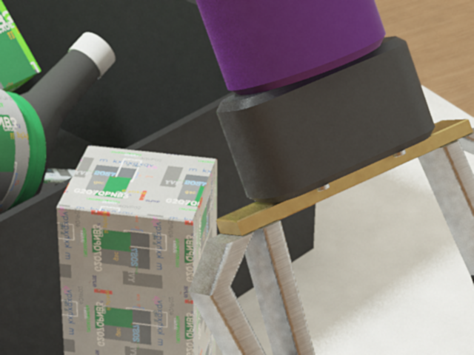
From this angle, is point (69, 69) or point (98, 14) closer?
point (69, 69)

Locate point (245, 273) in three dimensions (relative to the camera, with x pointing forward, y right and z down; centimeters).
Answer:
(119.8, 0.6, 7.0)

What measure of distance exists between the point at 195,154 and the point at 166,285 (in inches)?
7.75

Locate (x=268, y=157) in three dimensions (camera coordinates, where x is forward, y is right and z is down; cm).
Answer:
(58.9, 1.1, -0.7)

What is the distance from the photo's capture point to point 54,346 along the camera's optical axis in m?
1.056

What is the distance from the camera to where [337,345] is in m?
1.154

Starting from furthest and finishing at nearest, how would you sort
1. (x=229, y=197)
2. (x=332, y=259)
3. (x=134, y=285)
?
(x=332, y=259) → (x=229, y=197) → (x=134, y=285)

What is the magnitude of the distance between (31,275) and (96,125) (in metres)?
0.373

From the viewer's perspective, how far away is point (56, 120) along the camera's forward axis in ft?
3.814

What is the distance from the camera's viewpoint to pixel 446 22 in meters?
3.461

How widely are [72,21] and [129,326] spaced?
460 mm

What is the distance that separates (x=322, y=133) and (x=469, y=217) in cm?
7.5

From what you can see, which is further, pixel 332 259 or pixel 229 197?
pixel 332 259

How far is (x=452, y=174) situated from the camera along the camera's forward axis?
0.624 meters

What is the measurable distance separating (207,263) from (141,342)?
1.152 ft

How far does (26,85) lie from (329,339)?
0.403 metres

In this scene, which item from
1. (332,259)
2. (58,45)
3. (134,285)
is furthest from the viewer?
(58,45)

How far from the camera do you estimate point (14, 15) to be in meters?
1.388

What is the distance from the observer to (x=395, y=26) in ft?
11.287

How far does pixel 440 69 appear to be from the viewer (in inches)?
129.02

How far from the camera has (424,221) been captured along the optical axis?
1.294 m

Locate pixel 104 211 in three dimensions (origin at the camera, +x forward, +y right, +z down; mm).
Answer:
(899, -73, 19)

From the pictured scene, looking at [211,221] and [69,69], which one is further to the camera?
[69,69]
